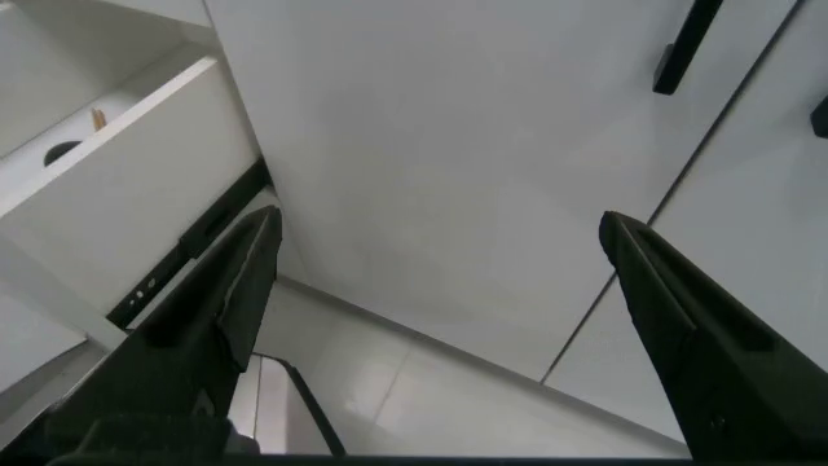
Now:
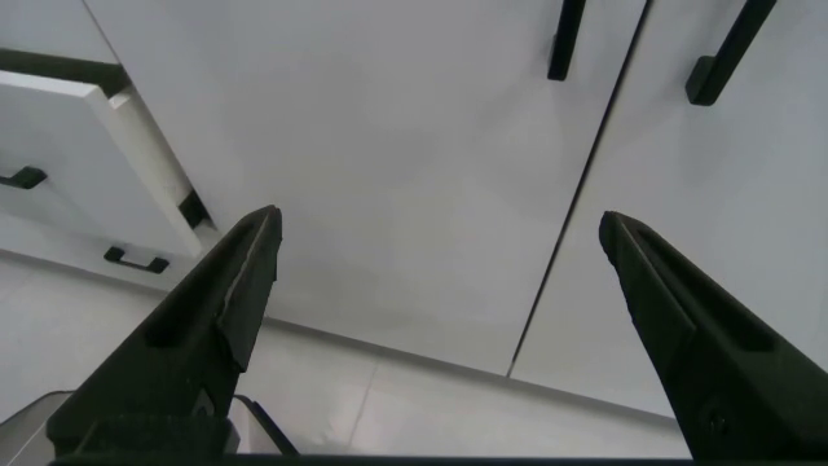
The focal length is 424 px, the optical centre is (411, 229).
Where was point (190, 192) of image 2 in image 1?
[259, 157]
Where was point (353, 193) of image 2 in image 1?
[419, 180]
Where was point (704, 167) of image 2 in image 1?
[813, 205]
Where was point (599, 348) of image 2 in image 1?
[646, 372]
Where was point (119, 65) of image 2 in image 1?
[213, 29]
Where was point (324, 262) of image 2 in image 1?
[376, 242]
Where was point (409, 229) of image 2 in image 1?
[469, 223]
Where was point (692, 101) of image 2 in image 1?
[815, 132]
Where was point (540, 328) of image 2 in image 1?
[586, 341]
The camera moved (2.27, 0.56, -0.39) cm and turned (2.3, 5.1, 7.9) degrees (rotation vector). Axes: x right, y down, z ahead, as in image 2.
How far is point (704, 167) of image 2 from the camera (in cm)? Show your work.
Match in image 1: (813, 205)
Lens distortion: small
Corrected for the turn = (813, 205) rotated by (-2.3, -5.1, -7.9) degrees = (740, 175)
Shift in x = 740 - 704 = 36 px
Pixels from centre = 740 - 411 = 329 px
Depth = (focal length × move right - pixels from centre × move ahead) / shift = (424 × 2.27 - 329 × (-0.39)) / 36 = (962.48 - (-128.31)) / 36 = 1090.79 / 36 = 30.3 cm
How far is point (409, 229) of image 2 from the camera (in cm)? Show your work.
Match in image 1: (469, 223)
Lens distortion: small
Corrected for the turn = (469, 223) rotated by (-2.3, -5.1, -7.9) degrees = (431, 235)
Shift in x = 431 - 409 = 22 px
Pixels from centre = 431 - 411 = 20 px
Depth = (focal length × move right - pixels from centre × move ahead) / shift = (424 × 2.27 - 20 × (-0.39)) / 22 = (962.48 - (-7.8)) / 22 = 970.28 / 22 = 44.1 cm
